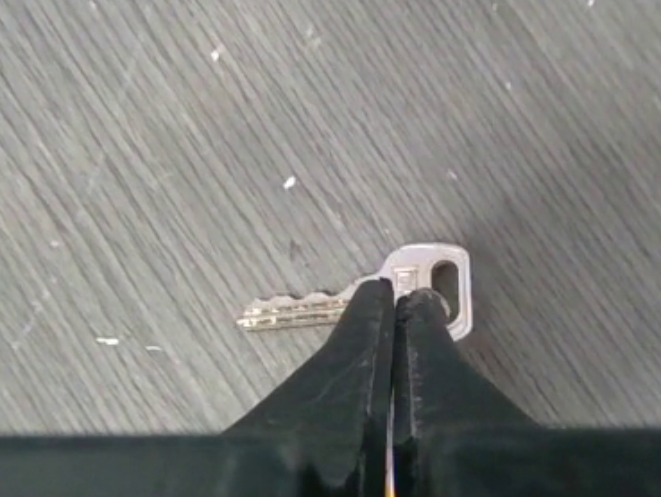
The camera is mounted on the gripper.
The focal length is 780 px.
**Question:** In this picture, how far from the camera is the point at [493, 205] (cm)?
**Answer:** approximately 17.0 centimetres

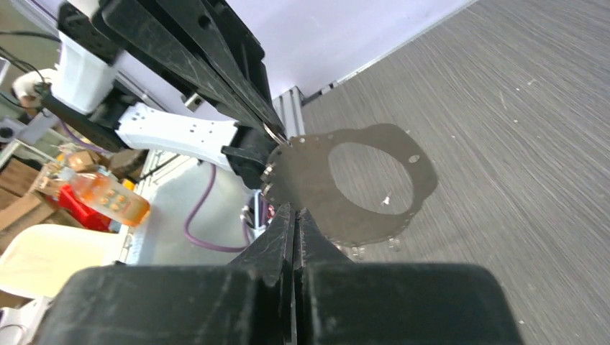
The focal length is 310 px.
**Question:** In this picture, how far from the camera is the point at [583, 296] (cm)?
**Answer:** approximately 26.4 centimetres

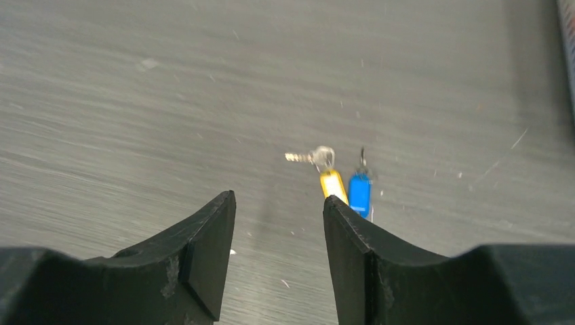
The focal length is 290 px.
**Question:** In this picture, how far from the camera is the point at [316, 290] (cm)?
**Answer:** approximately 29.1 centimetres

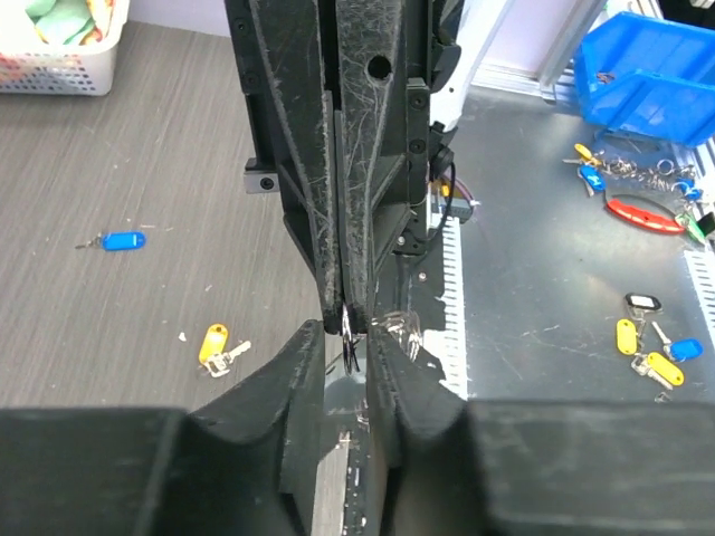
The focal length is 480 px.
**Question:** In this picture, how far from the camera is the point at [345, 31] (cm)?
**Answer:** approximately 14.9 centimetres

